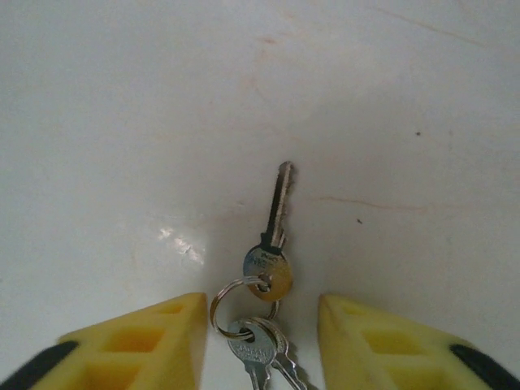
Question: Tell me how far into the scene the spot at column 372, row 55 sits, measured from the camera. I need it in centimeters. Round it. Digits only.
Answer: 8

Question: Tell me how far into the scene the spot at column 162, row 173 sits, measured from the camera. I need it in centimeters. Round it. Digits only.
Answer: 10

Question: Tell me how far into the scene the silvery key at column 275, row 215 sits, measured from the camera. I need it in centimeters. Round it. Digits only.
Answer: 9

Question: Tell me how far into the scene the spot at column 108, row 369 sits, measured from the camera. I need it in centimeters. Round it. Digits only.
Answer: 6

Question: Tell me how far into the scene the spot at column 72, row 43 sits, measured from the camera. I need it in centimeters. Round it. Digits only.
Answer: 10

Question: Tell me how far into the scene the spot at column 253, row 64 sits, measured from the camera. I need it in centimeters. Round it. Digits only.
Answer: 9

